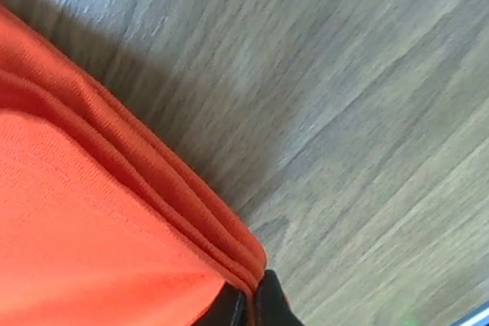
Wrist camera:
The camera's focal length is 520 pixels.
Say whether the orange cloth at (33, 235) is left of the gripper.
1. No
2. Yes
2
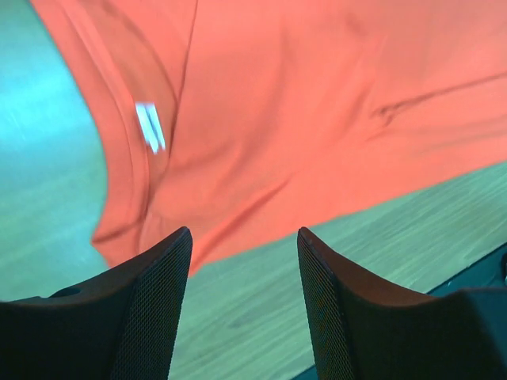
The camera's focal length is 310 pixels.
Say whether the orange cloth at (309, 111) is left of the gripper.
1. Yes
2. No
2
